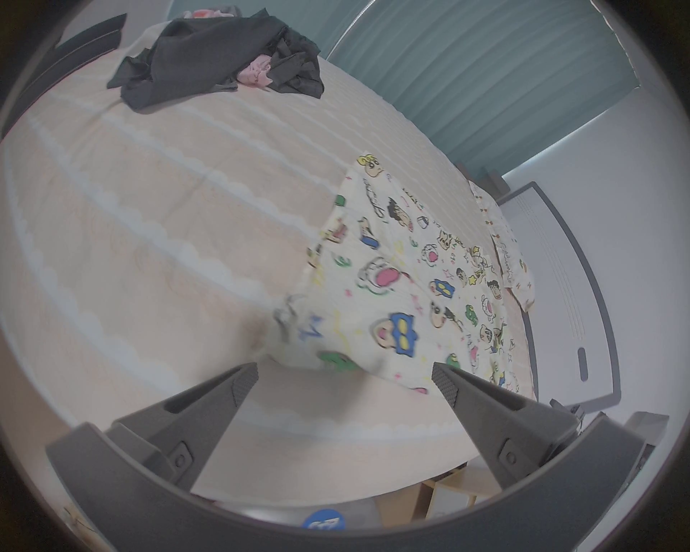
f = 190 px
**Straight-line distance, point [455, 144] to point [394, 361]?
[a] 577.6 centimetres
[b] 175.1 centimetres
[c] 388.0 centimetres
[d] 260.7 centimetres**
b

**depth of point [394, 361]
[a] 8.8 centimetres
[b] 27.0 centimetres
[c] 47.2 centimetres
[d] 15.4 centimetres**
d

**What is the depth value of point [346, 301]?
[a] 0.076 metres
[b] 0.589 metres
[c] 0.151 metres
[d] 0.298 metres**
c

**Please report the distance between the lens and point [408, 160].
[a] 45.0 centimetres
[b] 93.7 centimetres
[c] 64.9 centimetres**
a

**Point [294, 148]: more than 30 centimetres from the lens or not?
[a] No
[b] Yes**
a

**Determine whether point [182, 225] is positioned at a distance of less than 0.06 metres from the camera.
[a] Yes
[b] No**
b

